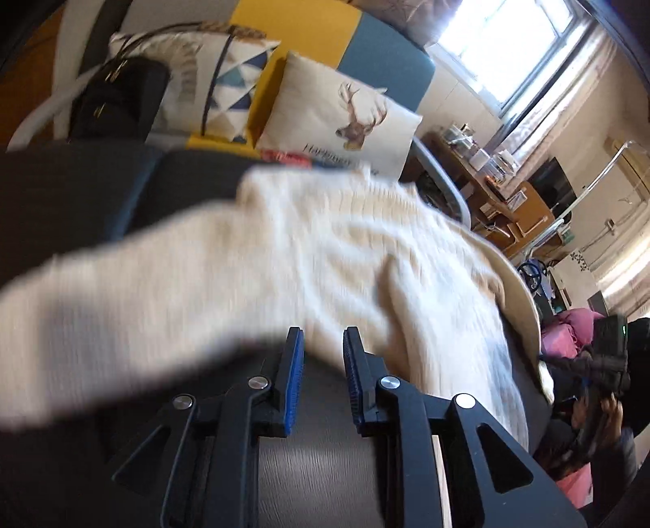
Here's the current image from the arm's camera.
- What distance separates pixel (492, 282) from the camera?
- roughly 0.376 metres
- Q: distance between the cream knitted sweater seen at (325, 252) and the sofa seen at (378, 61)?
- roughly 0.789 metres
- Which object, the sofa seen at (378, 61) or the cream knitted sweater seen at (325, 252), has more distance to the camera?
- the sofa
